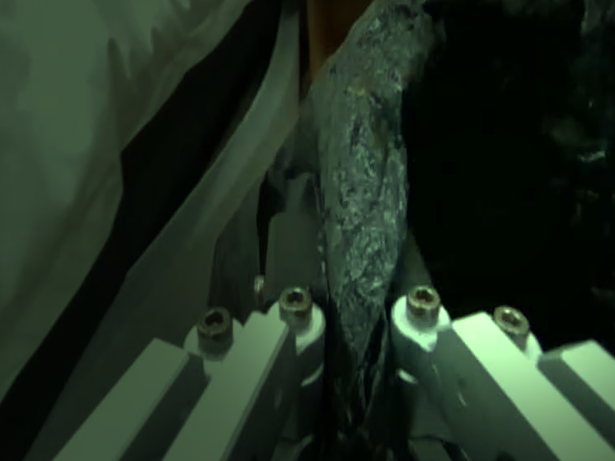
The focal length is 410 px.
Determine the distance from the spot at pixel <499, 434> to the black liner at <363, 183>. roughly 0.053 meters
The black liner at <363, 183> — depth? roughly 0.106 meters
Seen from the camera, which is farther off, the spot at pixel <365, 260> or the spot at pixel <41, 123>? the spot at pixel <41, 123>
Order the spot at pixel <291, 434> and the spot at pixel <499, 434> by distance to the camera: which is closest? the spot at pixel <499, 434>
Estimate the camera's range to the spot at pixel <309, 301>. roughly 0.093 meters
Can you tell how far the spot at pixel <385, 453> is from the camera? roughly 0.093 meters
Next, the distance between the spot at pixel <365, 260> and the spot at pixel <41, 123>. roughly 0.252 meters
